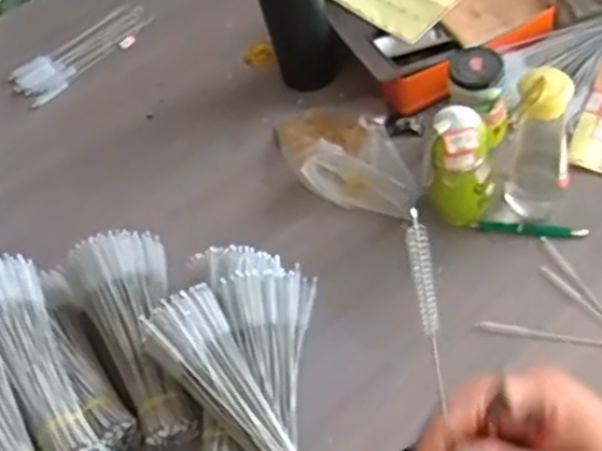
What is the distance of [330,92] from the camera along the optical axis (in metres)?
0.993

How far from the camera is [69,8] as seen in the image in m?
1.230

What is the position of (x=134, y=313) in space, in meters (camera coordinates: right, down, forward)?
(-0.166, 0.091, 0.792)

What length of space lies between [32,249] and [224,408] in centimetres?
44.9

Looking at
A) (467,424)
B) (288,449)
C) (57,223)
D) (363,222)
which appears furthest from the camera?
(57,223)

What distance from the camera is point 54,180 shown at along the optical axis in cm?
106.5

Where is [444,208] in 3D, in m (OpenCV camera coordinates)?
(0.165, -0.020, 0.825)

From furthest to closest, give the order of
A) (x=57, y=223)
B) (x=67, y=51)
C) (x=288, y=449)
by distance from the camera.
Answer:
(x=67, y=51) > (x=57, y=223) > (x=288, y=449)

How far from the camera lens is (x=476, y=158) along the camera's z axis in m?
0.752

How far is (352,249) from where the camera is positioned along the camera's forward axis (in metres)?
0.893

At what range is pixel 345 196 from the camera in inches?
35.21

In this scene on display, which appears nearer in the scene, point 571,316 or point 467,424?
point 467,424

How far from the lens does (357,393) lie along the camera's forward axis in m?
0.762

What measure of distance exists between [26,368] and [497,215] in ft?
1.750

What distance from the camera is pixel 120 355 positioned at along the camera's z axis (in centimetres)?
79.7

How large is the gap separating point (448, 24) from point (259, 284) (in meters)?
0.439

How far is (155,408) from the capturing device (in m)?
0.760

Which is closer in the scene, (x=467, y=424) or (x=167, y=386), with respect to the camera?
(x=467, y=424)

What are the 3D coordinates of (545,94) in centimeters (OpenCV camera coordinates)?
(23.7, -12.7, 68.3)

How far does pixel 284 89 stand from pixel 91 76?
29.3 centimetres

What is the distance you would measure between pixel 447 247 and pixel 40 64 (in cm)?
66.9

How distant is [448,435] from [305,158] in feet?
2.031

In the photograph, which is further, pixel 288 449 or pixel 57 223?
pixel 57 223
